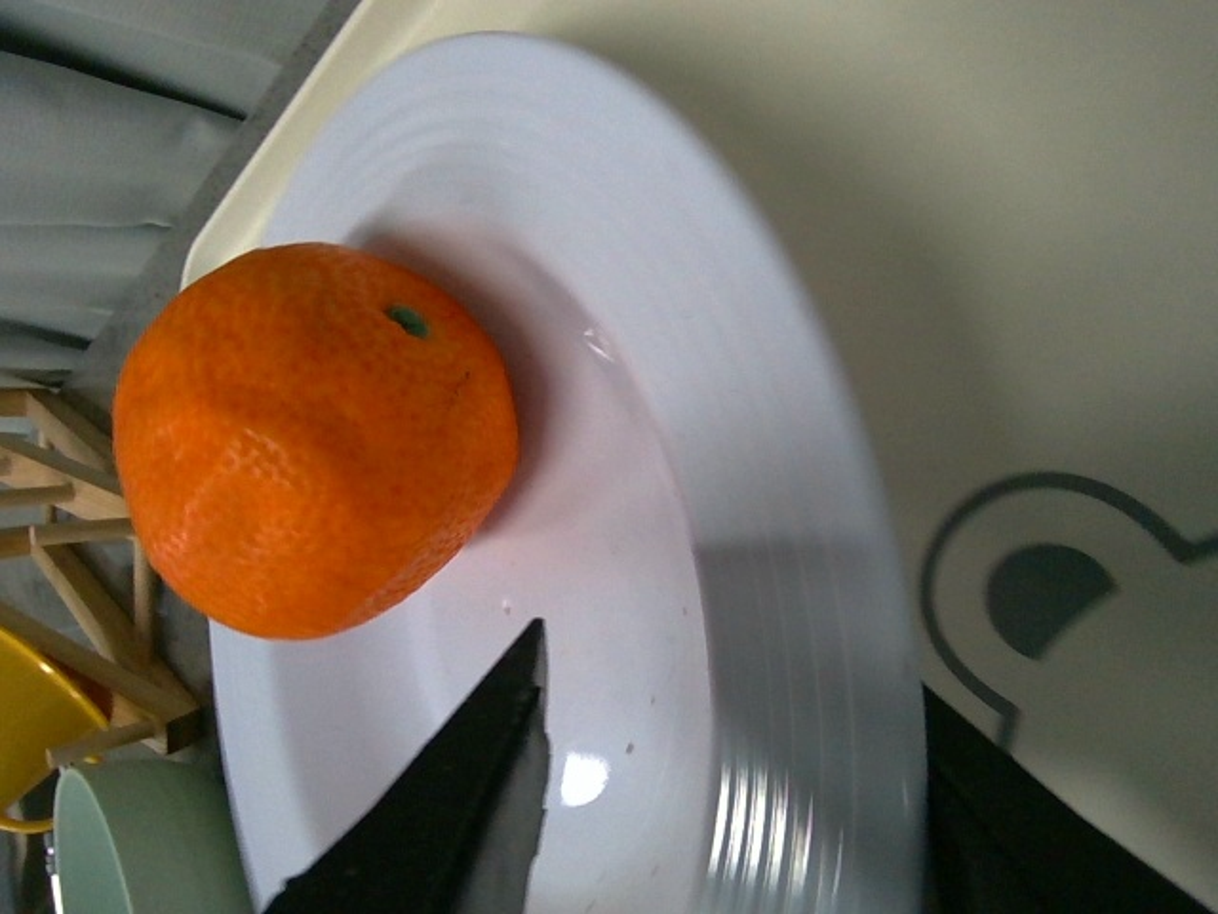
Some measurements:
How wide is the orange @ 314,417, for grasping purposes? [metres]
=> Looks like 0.08 metres.
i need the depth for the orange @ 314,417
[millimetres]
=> Depth: 126 millimetres.
